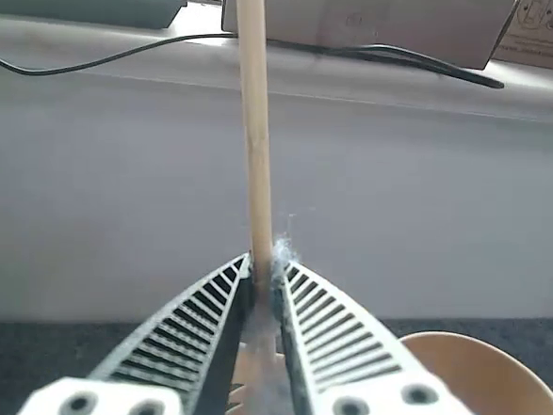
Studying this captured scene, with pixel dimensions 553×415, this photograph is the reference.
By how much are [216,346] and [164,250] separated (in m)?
0.292

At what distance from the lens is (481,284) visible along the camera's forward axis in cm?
45.6

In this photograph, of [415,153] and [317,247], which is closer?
[415,153]

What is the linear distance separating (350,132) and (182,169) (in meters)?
0.137

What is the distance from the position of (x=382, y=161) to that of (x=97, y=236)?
24.7 cm

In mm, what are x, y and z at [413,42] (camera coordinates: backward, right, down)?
(-279, 89, -108)

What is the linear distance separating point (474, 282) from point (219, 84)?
34.0cm

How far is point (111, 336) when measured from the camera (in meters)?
0.398

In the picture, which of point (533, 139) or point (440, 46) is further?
point (533, 139)

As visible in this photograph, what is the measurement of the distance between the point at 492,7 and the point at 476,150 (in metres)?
0.125

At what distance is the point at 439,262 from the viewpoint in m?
0.429

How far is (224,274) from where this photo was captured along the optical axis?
0.126 m

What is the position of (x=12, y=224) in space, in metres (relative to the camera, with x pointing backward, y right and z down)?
(-0.341, -0.212, 0.014)

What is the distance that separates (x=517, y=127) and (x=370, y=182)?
125 millimetres

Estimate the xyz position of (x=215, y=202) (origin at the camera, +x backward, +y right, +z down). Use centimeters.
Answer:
(-35.6, -5.2, -0.4)

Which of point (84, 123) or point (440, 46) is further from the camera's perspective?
point (84, 123)

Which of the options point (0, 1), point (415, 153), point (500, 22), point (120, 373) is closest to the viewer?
point (120, 373)

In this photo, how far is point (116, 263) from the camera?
374 millimetres

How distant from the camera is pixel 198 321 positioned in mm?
103

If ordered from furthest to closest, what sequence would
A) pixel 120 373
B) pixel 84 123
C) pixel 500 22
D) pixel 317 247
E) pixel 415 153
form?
1. pixel 317 247
2. pixel 415 153
3. pixel 84 123
4. pixel 500 22
5. pixel 120 373

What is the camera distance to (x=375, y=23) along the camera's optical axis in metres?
0.270

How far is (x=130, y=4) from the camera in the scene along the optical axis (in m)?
0.254

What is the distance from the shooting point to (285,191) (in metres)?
0.360
